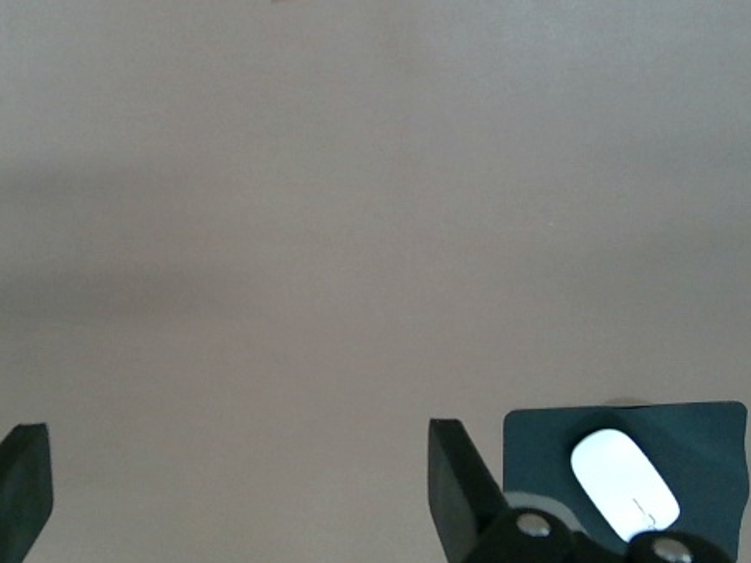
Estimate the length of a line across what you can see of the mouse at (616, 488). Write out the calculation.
Real size ≈ 5.6 cm
Edge pixels: (596, 504), (650, 464)
Size in the image = sqrt((650 - 596)^2 + (504 - 464)^2) = 67 px
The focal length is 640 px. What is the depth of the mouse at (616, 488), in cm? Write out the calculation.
Depth = focal length * real size / size in the image = 640 * 5.6 / 67 = 53.5 cm
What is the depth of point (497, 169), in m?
0.500
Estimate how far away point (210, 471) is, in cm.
54.7
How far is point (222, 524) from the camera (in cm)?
55.6
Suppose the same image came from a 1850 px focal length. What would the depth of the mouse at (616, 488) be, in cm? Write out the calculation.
Depth = focal length * real size / size in the image = 1850 * 5.6 / 67 = 154.6 cm
